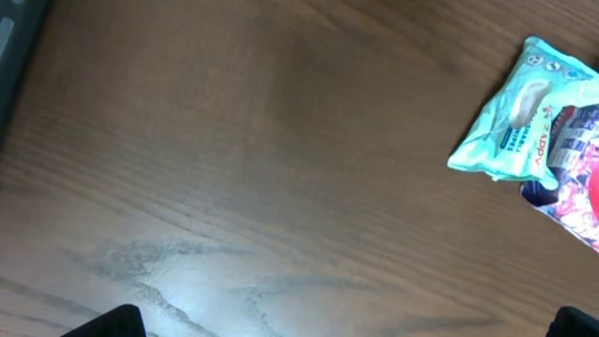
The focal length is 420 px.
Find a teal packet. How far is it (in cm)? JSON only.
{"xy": [502, 149], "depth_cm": 31.5}
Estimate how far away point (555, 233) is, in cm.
36.4
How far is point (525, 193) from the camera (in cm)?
33.5
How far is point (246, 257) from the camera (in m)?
0.32
